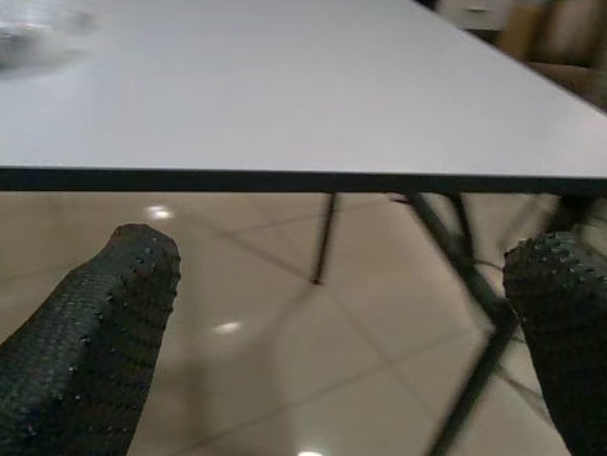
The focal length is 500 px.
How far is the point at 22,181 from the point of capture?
0.901ft

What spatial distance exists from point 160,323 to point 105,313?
1.00 inches

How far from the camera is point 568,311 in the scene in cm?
8.2

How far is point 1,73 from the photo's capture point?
0.346m

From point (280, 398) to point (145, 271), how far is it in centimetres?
94.2

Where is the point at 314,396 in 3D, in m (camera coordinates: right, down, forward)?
(0.020, 0.326, 0.987)

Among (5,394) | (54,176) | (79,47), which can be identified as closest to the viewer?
(5,394)

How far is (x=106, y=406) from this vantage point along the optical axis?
0.069 m

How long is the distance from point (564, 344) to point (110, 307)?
2.80 inches

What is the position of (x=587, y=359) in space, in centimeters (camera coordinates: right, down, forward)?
(4.3, 2.0, 7.6)

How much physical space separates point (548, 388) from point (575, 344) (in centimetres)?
1.3

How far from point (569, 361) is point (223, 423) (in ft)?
2.992

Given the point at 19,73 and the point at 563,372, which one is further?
the point at 19,73

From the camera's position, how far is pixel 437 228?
0.659 meters

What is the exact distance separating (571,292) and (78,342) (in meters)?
0.075

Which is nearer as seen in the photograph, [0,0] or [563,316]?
[563,316]

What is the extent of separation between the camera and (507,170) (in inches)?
14.72

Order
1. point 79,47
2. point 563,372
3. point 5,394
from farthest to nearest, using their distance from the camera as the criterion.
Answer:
1. point 79,47
2. point 563,372
3. point 5,394

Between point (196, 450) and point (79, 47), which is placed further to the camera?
point (196, 450)

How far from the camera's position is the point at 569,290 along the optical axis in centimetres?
8.3

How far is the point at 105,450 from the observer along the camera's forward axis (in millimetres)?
71

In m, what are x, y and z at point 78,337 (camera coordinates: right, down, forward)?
(-0.028, 0.014, 0.064)

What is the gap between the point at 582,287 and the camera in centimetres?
8.1
